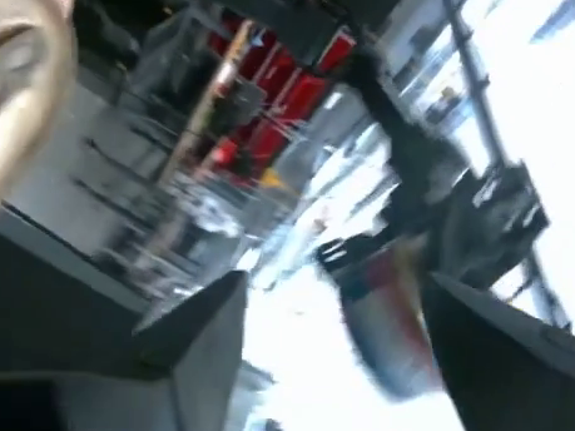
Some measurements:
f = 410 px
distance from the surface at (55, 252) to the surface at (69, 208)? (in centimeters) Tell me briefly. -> Just about 292 cm.
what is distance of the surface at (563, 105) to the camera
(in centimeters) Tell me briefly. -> About 248 cm.
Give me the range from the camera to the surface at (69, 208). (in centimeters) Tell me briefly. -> About 395 cm.
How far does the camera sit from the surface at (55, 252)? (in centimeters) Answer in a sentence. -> That's 136 cm.
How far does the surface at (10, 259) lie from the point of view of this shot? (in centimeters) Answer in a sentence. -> Its depth is about 129 cm.
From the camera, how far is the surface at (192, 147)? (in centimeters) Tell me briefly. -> 404 cm, roughly.
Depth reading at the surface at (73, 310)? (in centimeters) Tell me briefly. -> Approximately 131 cm.
